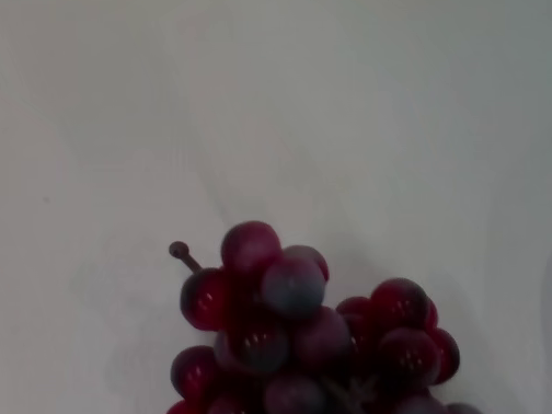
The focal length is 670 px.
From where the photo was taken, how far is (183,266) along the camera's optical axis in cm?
22.7

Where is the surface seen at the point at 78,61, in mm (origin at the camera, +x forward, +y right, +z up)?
(255, -76, 56)

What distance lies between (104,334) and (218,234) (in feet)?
0.165

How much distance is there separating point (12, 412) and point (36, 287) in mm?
40

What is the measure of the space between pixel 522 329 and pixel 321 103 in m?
0.107

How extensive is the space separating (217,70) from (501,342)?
0.141 metres

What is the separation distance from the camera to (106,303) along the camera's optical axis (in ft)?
0.729

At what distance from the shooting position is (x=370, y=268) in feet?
0.756

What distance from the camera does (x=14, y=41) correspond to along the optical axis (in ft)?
0.847

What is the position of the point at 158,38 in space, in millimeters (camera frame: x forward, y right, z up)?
(259, -46, 65)

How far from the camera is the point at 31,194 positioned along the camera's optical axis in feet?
0.775

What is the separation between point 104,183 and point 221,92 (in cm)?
5.6

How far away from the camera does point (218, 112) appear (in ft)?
0.818

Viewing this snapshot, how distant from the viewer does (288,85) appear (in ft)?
0.834

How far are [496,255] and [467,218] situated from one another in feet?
0.054

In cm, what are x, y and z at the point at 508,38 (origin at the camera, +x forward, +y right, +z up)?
(26.9, 9.2, 6.6)

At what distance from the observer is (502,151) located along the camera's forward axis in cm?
25.2

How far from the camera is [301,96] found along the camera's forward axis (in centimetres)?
25.3
